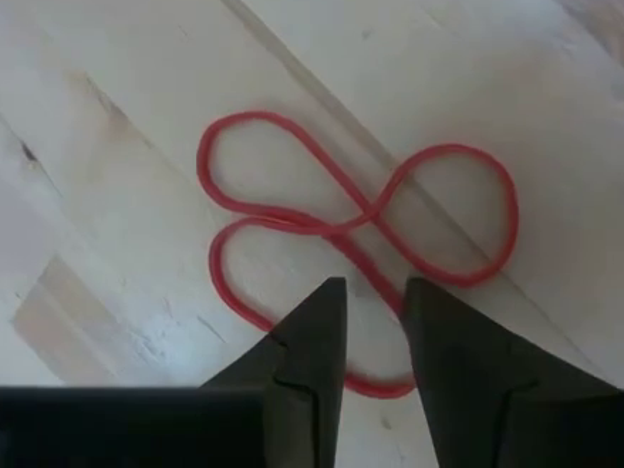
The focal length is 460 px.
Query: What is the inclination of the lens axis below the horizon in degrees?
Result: ~65 deg.
